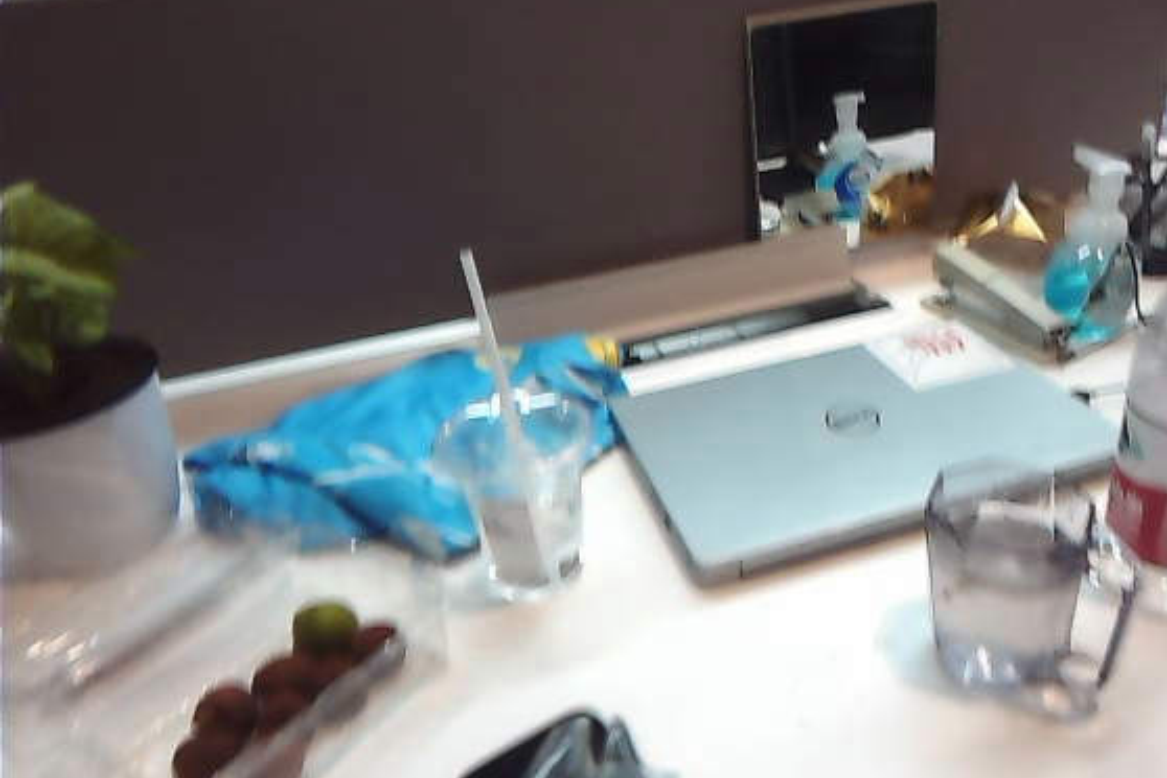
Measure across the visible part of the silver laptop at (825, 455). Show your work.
Actual span ≈ 32.4 cm
Edges: (652, 493), (1075, 401)
Span in pixels = √((1075 - 652)² + (493 - 401)²) = 433 px
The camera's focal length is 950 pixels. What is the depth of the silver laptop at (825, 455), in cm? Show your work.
Distance from the camera = focal length · actual span / span in pixels = 950 · 32.4 / 433 = 71.1 cm
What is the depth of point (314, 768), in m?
0.477
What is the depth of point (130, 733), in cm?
51.9
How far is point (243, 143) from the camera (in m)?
0.782
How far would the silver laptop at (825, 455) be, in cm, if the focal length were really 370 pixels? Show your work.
Distance from the camera = focal length · actual span / span in pixels = 370 · 32.4 / 433 = 27.7 cm
